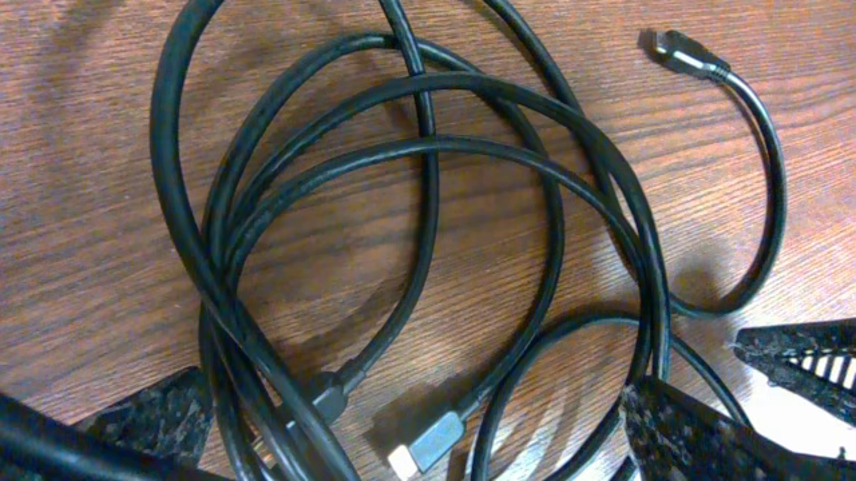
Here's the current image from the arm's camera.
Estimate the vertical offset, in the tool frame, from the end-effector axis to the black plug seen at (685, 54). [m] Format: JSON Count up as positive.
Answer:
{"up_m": 0.062}
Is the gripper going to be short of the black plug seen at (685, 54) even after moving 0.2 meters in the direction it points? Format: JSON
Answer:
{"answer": false}
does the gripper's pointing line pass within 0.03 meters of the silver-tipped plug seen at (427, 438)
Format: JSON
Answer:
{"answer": false}
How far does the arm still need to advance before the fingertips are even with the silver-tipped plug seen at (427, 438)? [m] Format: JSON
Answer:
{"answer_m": 0.025}
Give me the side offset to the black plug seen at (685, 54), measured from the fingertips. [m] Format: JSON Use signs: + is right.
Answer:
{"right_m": 0.121}
